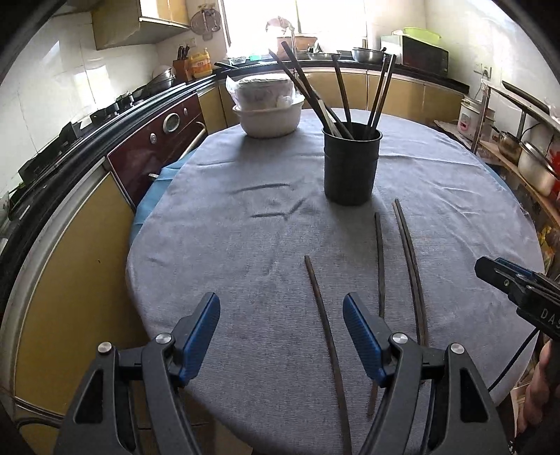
> Estimate depth: the black utensil cup near (351, 164).
25.0 cm
> Am I right that the white lidded bowl near (267, 104) is closer to the camera than the grey cloth near (228, 245), or not?
No
> Which has more distance from the camera: the point at (232, 59) or the oven near (157, 147)?
The point at (232, 59)
> Compute the norm of the vector from the oven near (157, 147) to the grey cloth near (228, 245).
39.2 cm
> Please estimate how far the black utensil cup near (351, 164) lies from the white lidded bowl near (267, 104).
29.0 cm
> how far away is the point at (242, 296) from the camera in this shot
22.3 cm
